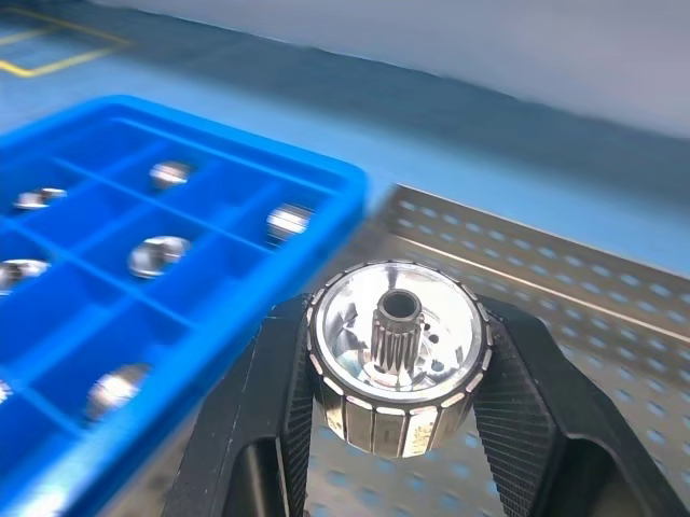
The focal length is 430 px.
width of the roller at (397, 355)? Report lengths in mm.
33 millimeters or so.
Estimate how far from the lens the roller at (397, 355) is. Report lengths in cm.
It's 7.7 centimeters away.
